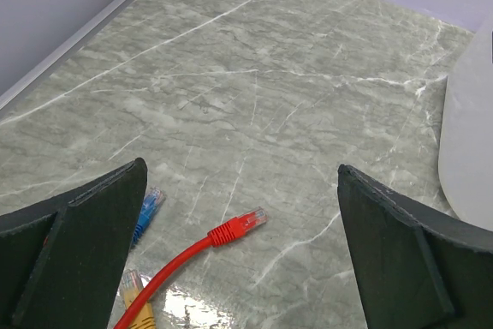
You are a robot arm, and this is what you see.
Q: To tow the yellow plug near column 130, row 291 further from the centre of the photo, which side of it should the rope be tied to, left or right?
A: Left
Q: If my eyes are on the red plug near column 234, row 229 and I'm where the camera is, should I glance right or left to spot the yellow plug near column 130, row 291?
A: Left
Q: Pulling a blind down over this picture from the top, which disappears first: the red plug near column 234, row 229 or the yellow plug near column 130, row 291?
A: The red plug
